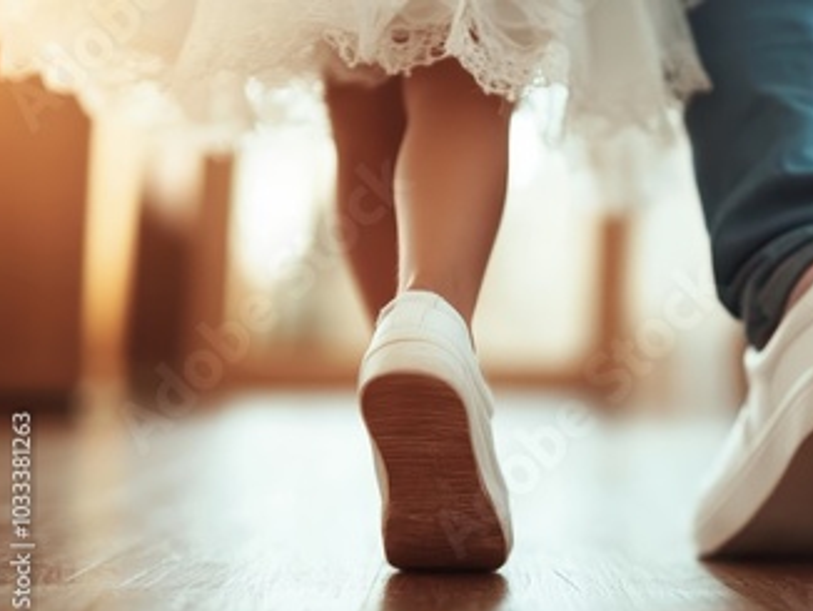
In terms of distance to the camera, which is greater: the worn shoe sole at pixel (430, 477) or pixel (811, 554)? pixel (811, 554)
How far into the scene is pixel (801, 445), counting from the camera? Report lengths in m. 1.201
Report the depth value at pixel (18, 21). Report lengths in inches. 53.3
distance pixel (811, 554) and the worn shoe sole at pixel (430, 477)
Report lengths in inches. 11.9
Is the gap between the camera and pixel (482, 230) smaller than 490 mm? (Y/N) N.
